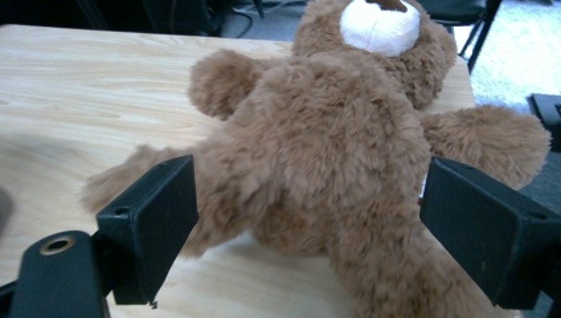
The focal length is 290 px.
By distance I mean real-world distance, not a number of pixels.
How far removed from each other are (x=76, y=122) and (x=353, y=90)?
0.34 m

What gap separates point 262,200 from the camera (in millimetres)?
174

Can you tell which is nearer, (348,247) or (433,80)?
(348,247)

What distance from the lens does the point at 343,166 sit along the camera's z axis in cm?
16.8

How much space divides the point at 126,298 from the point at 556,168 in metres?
1.35

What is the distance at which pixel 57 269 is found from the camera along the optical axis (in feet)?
0.17

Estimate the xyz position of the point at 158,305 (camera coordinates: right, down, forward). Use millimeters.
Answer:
(-87, 104, 203)

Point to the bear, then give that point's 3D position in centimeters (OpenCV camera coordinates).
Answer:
(331,145), at (3.0, -0.8, 17.0)

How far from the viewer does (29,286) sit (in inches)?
1.93

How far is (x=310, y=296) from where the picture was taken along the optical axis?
19.9cm

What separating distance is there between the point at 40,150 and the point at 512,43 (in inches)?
73.66

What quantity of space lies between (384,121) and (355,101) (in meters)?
0.02

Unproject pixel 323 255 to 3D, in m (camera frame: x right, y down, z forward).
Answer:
(0.033, 0.072, 0.215)

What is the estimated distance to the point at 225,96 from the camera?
0.22 m

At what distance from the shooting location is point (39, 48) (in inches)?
18.92

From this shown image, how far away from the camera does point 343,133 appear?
171 mm

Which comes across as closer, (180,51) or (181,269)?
(181,269)

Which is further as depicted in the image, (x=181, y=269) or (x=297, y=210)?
(x=181, y=269)
